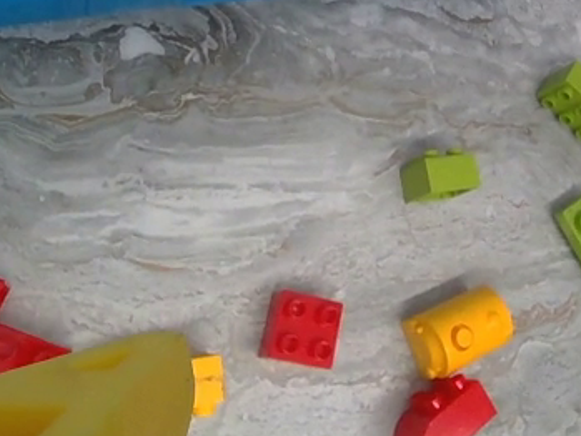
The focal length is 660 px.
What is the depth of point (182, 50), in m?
0.342
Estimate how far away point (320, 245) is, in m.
0.342
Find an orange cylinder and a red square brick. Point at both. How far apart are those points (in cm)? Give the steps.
Orange cylinder: at (458, 330), depth: about 32.5 cm
Red square brick: at (303, 327), depth: about 30.8 cm
Difference in the image plane: about 7.5 cm
Depth difference = 32.5 - 30.8 = 1.7 cm
Straight-line distance = sqrt(difference in the image plane^2 + depth difference^2) = sqrt(7.5^2 + 1.7^2) = 7.7 cm
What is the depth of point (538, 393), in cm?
36.9
